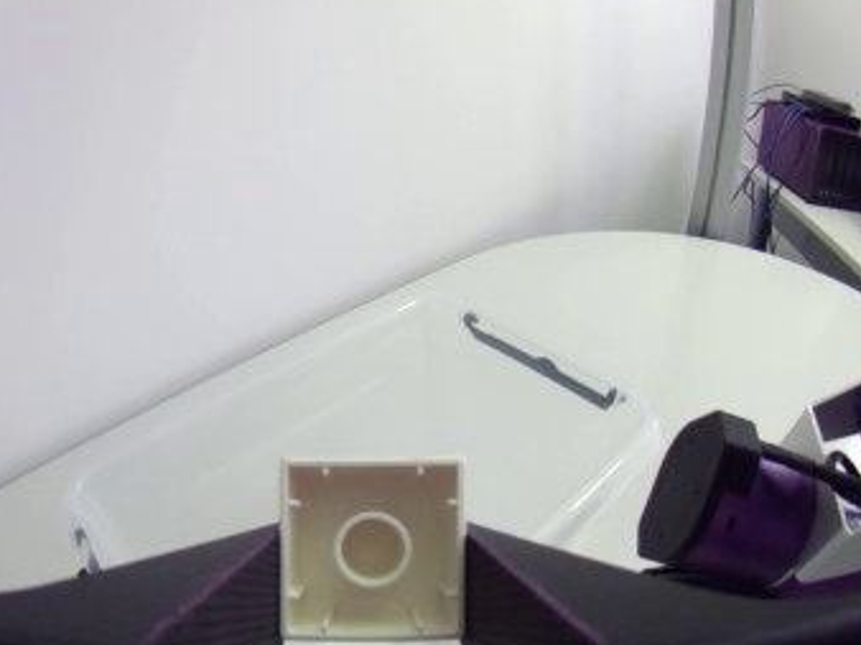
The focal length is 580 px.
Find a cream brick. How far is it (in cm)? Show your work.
Pixel: (375, 551)
Endpoints: (371, 462), (371, 641)
Apparent size = 641 - 462 = 179 px
Physical size ≈ 3.2 cm
Depth = focal length * physical size / apparent size = 580 * 3.2 / 179 = 10.4 cm
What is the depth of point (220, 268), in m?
0.599
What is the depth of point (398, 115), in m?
0.649
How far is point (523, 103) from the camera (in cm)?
77.3
